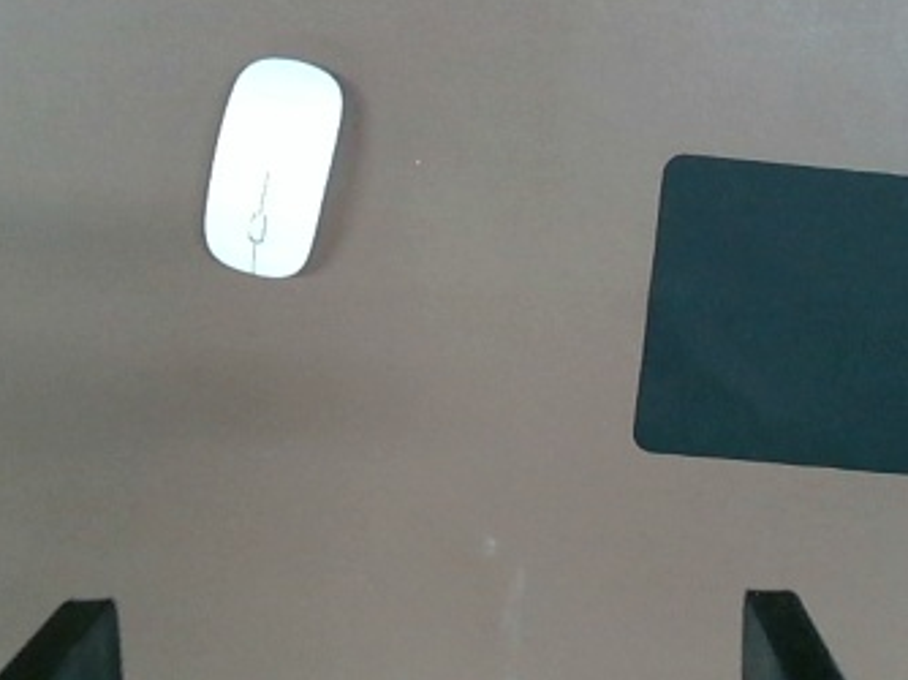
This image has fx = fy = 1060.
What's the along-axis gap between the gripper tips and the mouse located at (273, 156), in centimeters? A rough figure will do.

around 38 centimeters

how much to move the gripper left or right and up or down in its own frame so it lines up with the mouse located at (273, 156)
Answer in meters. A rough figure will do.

0.11 meters to the left, 0.06 meters up

